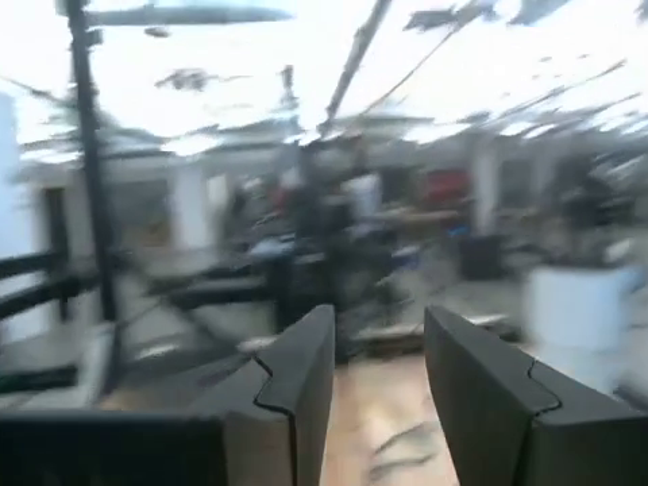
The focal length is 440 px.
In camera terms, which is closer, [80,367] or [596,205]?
[80,367]

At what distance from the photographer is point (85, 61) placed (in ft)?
2.365

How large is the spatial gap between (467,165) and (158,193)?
10.001 feet

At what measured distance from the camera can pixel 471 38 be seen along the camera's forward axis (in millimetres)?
4071

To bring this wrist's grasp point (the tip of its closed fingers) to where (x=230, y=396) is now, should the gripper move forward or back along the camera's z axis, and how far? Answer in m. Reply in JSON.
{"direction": "back", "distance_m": 0.047}

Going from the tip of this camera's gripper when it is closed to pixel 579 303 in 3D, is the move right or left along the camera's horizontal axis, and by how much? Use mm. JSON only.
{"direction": "right", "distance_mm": 271}

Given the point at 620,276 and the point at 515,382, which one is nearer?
the point at 515,382

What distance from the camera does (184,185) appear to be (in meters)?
4.237

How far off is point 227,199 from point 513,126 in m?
2.876

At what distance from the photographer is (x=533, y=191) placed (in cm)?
429.4

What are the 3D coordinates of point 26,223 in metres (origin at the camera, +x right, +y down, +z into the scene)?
(-2.280, -0.150, 3.402)

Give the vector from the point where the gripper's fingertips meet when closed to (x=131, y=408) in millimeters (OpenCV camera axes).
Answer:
(-284, 213, 510)

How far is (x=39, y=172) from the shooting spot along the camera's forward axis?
3453 millimetres

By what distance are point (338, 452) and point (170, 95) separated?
410.2 centimetres

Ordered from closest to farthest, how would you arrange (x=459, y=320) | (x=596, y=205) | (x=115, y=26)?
(x=459, y=320) → (x=115, y=26) → (x=596, y=205)

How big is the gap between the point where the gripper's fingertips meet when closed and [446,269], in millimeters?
4546

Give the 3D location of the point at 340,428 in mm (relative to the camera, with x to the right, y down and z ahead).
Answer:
(22, 236, 552)

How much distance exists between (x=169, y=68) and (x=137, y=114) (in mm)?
524

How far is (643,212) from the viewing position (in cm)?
413.1

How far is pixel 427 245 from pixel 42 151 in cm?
348.4

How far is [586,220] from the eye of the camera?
422.6 centimetres

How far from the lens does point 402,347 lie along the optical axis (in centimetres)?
79.8

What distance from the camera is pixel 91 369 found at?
2.273ft

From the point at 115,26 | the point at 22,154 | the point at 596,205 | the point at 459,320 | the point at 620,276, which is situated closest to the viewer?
the point at 459,320

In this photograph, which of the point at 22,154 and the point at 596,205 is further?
the point at 596,205

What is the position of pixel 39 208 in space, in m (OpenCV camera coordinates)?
(-2.207, -0.267, 3.449)

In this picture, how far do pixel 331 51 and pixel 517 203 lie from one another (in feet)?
7.658
